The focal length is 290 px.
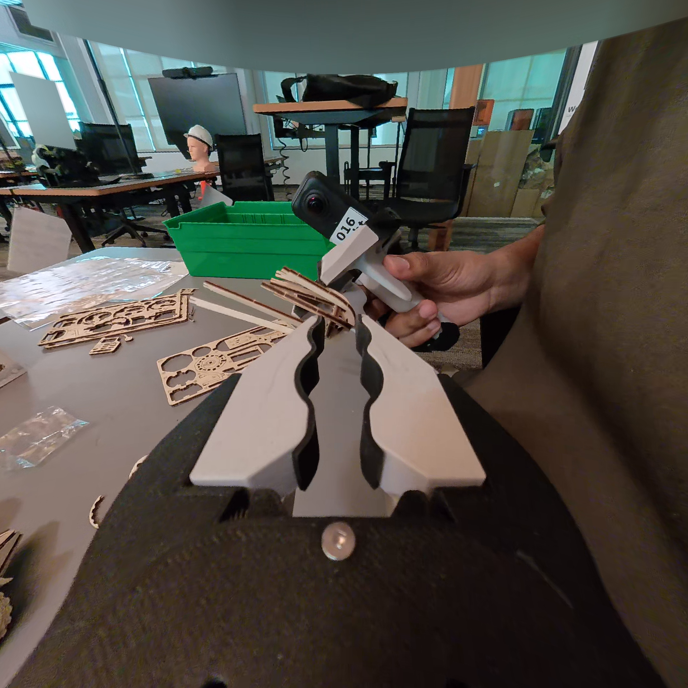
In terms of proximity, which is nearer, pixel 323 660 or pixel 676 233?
pixel 323 660

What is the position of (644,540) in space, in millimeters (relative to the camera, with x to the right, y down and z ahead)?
(114, 75, 110)

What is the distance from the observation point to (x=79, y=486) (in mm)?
219

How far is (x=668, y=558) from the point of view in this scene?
10.2cm

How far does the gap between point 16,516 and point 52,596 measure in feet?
0.248

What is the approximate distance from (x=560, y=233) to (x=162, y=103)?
6577 millimetres

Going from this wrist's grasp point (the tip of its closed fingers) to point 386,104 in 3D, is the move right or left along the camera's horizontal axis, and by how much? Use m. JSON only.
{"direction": "right", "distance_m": 0.196}

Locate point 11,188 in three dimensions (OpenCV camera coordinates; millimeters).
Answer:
(-2133, -997, 1853)

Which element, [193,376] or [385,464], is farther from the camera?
[193,376]

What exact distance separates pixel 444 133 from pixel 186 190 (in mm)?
2234

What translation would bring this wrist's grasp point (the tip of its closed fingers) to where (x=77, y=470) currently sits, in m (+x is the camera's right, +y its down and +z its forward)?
(-0.211, 0.115, 0.077)

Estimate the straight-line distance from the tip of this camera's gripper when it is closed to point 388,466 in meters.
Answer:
0.095

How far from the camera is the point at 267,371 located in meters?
0.095

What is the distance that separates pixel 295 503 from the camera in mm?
205

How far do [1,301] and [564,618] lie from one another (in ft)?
2.491

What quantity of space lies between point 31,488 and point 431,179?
2.457m

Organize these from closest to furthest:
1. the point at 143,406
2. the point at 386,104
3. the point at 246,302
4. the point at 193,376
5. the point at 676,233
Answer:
the point at 676,233, the point at 246,302, the point at 143,406, the point at 193,376, the point at 386,104

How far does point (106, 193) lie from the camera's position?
180.1cm

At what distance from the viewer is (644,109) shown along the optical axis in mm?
134

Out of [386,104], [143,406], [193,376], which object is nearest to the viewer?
[143,406]

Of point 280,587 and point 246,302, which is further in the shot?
point 246,302

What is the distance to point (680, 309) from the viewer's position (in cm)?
10.8

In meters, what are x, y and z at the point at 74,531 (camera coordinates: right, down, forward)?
(-0.180, 0.125, 0.193)

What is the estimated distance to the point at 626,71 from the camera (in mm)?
144

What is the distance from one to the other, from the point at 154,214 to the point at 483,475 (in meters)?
5.744

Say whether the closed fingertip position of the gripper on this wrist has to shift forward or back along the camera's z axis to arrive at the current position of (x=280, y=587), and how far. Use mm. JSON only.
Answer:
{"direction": "back", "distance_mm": 108}

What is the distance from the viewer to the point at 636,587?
10.8 cm
